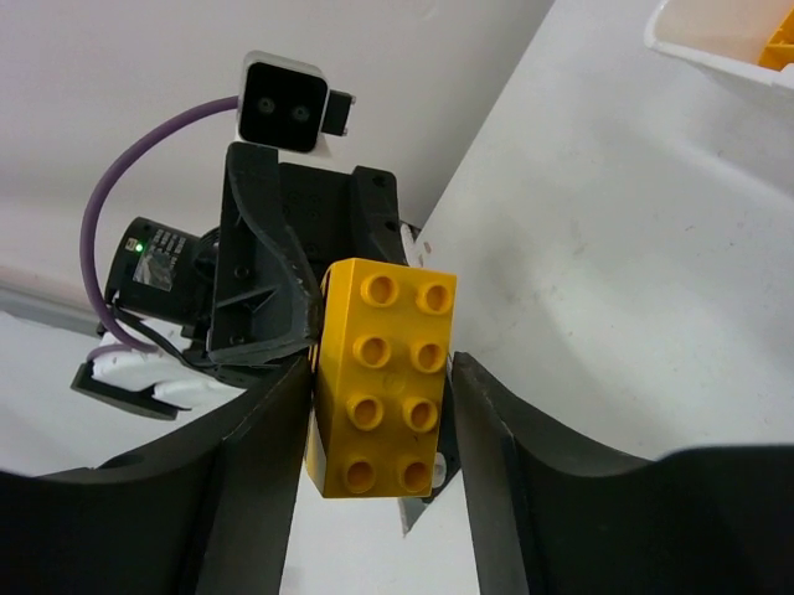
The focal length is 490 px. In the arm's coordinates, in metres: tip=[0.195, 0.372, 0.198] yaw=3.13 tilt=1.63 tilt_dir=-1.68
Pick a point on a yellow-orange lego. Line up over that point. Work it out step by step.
Yellow-orange lego: at (379, 358)
Where the gripper would land: (740, 492)
Error right in the image ≈ 0.012 m, ignoring height (the point only appears left of the landing spot because of the viewpoint)
Error up in the image ≈ -0.010 m, ignoring height (the point only appears above the landing spot because of the viewpoint)
Image right, in the arm's axes = (cos(yaw), sin(yaw)) = (cos(3.13), sin(3.13)) = (-1.000, 0.012)
Image up, in the arm's axes = (-sin(yaw), cos(yaw)) = (-0.012, -1.000)
Move = error right × image right + error up × image up = 0.012 × (-1.000, 0.012) + (-0.010) × (-0.012, -1.000) = (-0.012, 0.010) m
New position = tip + move = (0.195, 0.372) + (-0.012, 0.010) = (0.183, 0.382) m
Length of the move = √((-0.012)² + 0.010²) = 0.016 m
Lined up before the move (within 0.02 m)? 0.016 < 0.02, so yes
